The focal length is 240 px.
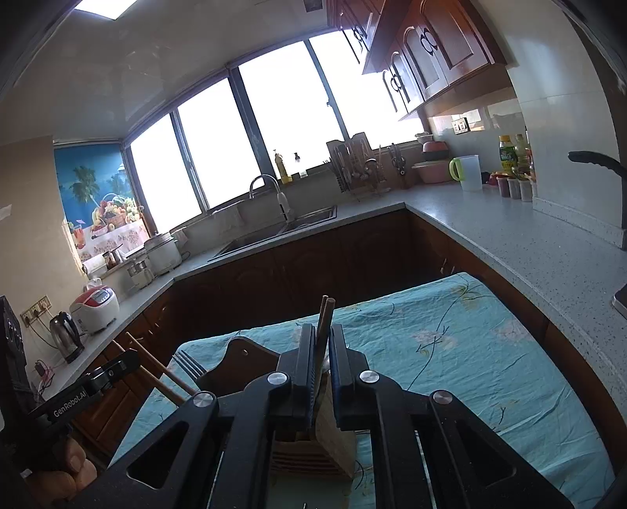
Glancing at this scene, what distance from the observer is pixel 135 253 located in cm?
158.0

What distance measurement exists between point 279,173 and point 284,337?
1361 millimetres

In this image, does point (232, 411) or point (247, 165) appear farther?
point (247, 165)

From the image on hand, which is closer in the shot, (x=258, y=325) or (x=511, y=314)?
(x=511, y=314)

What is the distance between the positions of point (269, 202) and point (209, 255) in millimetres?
562

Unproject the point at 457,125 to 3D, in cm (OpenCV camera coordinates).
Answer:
(84.6, -87.4, 109.5)

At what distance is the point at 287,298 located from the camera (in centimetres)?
131.9

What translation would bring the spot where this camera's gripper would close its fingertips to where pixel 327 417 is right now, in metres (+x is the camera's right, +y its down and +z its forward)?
(0.006, 0.085, 0.040)

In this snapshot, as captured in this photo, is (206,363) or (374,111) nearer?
(206,363)

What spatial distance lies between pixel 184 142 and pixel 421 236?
2016 mm

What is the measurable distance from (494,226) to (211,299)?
1442 mm

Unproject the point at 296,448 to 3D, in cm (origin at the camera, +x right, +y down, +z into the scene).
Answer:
(-1.8, 14.9, 15.9)

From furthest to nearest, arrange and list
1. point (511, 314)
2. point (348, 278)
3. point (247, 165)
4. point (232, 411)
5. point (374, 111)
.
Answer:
point (247, 165) > point (374, 111) > point (348, 278) > point (511, 314) > point (232, 411)

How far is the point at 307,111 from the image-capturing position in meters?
1.553

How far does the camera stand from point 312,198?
1.618 m

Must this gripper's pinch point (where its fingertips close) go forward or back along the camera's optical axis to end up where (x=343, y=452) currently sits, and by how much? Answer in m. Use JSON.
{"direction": "forward", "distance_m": 0.057}

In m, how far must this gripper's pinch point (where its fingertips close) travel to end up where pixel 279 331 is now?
0.419

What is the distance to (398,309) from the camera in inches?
17.55

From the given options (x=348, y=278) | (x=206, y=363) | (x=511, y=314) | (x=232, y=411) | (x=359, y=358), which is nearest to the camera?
(x=232, y=411)

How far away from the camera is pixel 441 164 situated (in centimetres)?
117.2

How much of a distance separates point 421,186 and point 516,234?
0.984 m

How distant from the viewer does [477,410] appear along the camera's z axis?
206mm

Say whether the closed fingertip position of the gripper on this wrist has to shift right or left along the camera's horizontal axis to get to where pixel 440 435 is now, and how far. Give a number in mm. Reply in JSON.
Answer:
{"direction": "right", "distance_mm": 34}

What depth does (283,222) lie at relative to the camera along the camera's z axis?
1.608 meters

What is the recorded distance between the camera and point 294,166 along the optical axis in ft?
5.281

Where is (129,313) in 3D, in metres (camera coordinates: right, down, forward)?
(-1.008, 0.240, 0.976)

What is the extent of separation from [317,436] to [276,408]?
0.113m
